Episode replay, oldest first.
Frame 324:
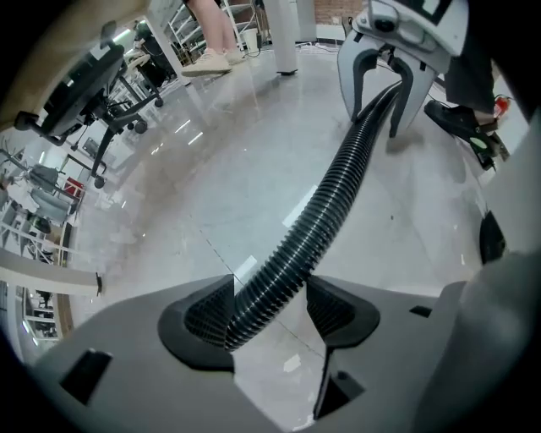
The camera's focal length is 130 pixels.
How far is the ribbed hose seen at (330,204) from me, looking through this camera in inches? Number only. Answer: 3.6
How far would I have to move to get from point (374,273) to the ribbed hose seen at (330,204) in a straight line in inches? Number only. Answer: 3.5
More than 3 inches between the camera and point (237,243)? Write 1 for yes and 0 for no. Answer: 1
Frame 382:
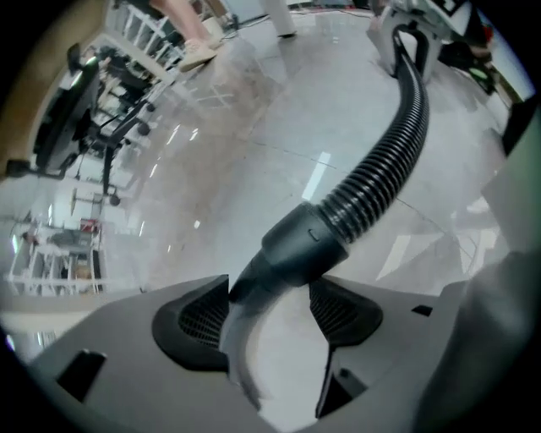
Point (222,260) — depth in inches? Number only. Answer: 5.5
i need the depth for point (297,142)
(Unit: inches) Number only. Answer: 5.2
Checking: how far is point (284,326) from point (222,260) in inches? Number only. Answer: 3.9
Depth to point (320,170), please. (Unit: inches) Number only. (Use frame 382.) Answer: 4.7
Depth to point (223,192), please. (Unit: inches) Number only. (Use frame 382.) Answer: 6.1
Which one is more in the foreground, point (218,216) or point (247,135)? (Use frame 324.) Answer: point (218,216)
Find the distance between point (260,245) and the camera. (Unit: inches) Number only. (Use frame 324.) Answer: 5.1
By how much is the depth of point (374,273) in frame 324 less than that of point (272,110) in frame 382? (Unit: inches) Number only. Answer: 2.1
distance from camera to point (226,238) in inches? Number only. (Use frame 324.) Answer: 5.5
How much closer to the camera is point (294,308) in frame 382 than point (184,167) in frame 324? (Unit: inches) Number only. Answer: 3.7
